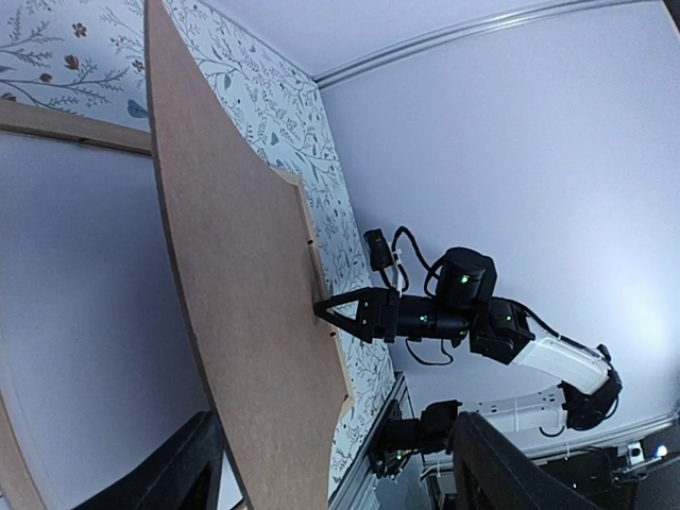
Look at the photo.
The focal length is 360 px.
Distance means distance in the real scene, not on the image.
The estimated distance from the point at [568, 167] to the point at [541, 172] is 7 cm.
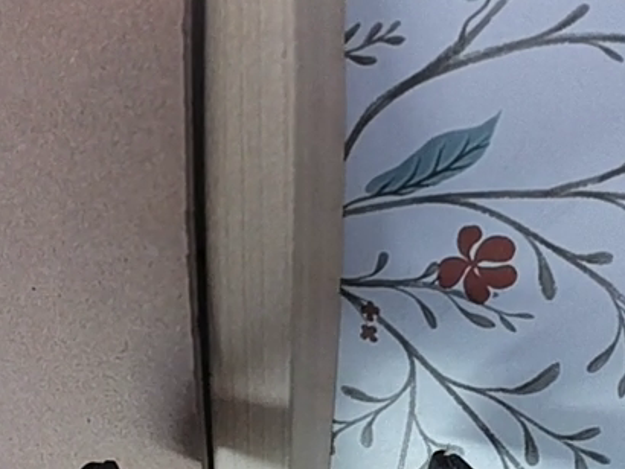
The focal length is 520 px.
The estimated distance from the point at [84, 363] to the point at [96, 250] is 3 cm.
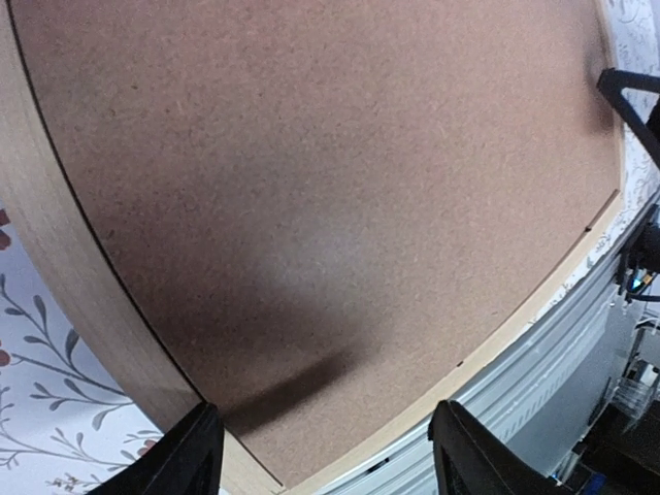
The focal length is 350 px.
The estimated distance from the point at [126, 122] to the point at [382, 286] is 9 cm.
